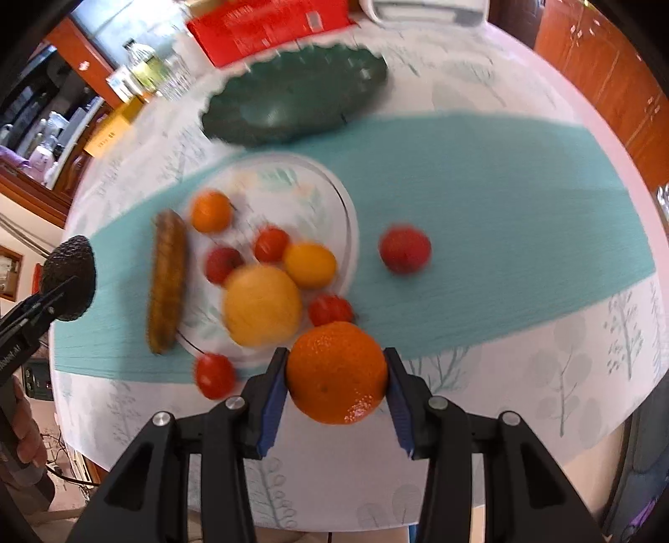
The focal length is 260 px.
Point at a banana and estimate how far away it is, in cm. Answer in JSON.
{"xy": [167, 280], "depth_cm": 18.4}
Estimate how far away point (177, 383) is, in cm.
19.1
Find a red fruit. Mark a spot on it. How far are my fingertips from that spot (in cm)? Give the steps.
Where the fingertips would meet: at (337, 357), depth ≈ 12.9 cm
Red fruit: at (404, 249), depth ≈ 15.5 cm
Forward = object depth − fingertip depth = 15.5 − 12.9 = 2.6 cm
Right of the fingertips ≈ 4.2 cm
Down from the fingertips ≈ -6.0 cm
Distance = √(forward² + right² + down²) = √(2.6² + 4.2² + (-6.0)²) = 7.8 cm
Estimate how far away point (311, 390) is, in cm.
9.7
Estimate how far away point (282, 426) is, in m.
0.168
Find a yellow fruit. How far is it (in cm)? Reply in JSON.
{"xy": [261, 307], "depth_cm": 14.6}
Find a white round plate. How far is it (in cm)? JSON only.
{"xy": [317, 184], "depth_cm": 21.3}
